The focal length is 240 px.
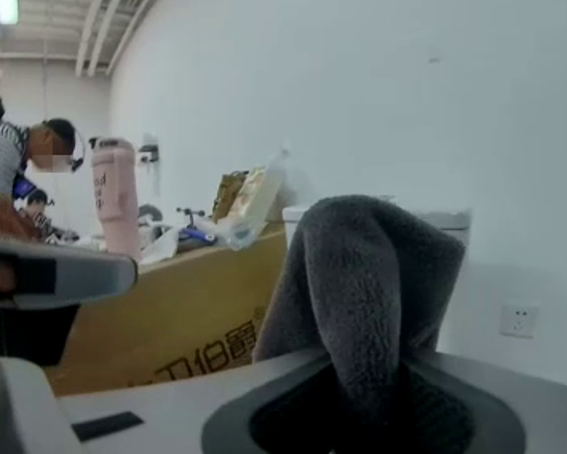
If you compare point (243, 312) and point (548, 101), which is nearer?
point (548, 101)

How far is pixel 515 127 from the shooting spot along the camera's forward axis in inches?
12.34

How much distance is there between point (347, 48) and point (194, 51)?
3.235 feet

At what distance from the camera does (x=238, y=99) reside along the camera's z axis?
0.919 meters

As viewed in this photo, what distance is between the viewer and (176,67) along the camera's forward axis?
1332 millimetres

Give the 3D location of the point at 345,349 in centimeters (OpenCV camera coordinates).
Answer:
(2.1, 4.7, 8.4)

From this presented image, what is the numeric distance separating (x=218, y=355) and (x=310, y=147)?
0.593m

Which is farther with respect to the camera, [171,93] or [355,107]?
[171,93]

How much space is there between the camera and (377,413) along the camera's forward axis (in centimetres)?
7.4

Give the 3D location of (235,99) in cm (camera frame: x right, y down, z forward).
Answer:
(-20.9, -49.5, 93.5)

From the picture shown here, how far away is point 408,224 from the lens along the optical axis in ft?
0.316

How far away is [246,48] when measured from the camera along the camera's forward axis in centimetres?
85.7

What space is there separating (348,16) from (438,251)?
0.755 m

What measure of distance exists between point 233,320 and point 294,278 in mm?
513

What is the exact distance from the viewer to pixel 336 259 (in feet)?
0.312

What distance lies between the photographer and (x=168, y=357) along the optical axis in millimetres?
454

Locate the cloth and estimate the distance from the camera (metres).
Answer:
[366, 280], 0.089 metres
